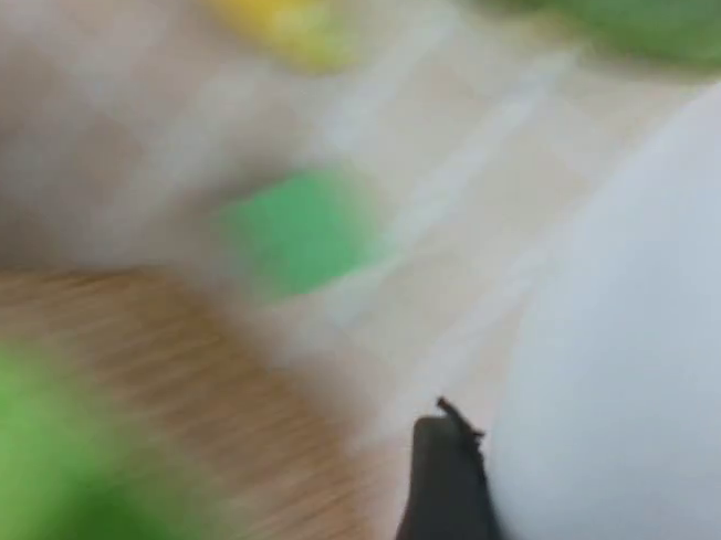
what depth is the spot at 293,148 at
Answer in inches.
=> It's 14.5 in away.
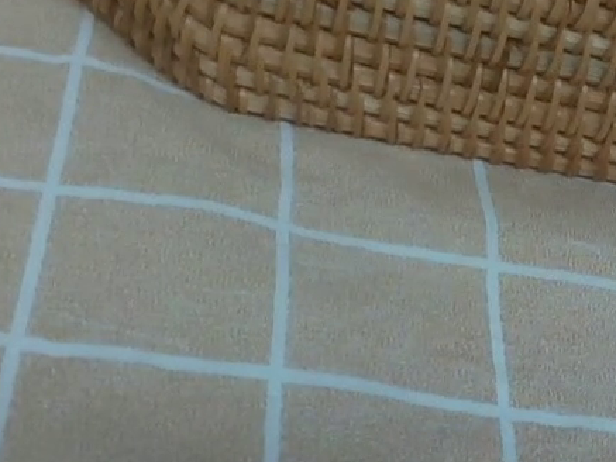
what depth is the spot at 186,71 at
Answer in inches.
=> It's 11.8 in away.
